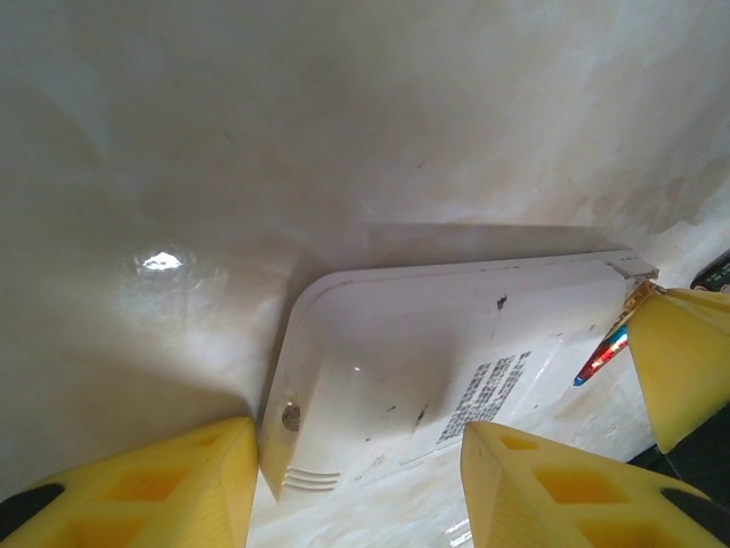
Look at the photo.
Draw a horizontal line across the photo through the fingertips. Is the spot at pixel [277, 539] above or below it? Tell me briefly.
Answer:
The spot at pixel [277, 539] appears below the fingertips in the photo.
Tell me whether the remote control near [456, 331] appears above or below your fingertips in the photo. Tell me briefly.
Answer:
The remote control near [456, 331] appears above the fingertips in the photo.
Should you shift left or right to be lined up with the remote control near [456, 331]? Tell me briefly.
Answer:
In this image, the remote control near [456, 331] sits on the gripper's right.
